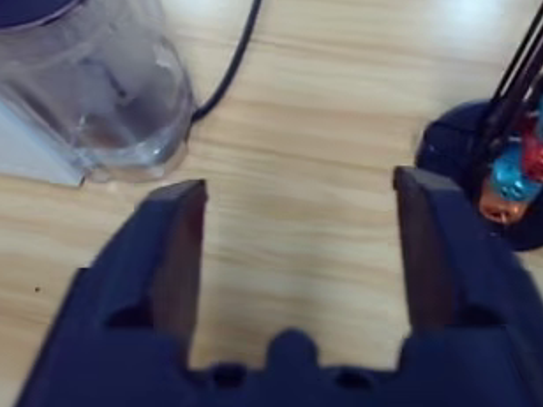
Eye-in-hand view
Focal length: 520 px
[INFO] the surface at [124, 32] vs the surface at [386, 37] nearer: The surface at [124, 32].
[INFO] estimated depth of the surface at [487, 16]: 0.395 m.
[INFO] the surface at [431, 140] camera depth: 0.352 m.
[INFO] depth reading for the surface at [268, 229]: 0.350 m.
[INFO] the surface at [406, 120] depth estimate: 0.370 m.
